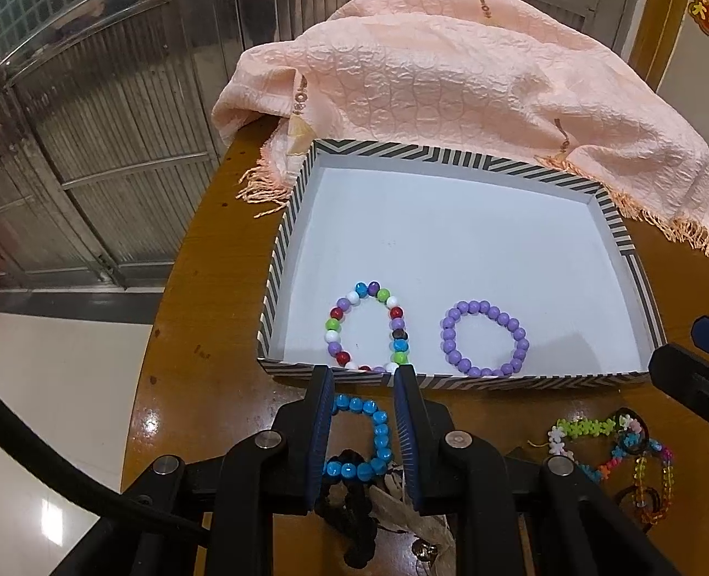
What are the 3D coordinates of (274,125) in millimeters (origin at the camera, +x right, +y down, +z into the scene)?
(-110, -221, 412)

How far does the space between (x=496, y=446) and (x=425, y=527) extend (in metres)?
0.08

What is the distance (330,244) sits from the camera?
0.29 metres

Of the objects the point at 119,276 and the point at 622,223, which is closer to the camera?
the point at 622,223

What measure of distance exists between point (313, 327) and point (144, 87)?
74.7 centimetres

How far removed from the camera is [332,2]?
0.46 m

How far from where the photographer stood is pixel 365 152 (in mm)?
320

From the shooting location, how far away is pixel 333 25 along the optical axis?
1.195ft

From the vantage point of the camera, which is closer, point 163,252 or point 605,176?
point 605,176

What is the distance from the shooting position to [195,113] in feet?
2.13

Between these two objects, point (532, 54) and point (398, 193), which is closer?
point (398, 193)

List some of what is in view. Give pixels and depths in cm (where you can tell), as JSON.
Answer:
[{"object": "round table", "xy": [184, 305], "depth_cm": 26.2}, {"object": "multicoloured bead bracelet", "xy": [368, 327]}, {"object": "peach fringed cloth", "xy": [475, 85], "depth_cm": 30.5}, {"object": "purple bead bracelet", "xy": [483, 341]}, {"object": "blue bead bracelet", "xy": [363, 439]}, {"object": "flower-bead bracelet", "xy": [591, 431]}]

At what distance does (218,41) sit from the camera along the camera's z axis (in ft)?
1.66

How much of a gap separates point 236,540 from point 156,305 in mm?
1388

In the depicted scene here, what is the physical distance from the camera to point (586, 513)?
0.157 ft

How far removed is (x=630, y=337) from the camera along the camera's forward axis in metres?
0.24

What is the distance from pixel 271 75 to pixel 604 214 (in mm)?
392

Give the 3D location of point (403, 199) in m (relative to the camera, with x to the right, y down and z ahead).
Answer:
(0.047, -0.086, 0.317)
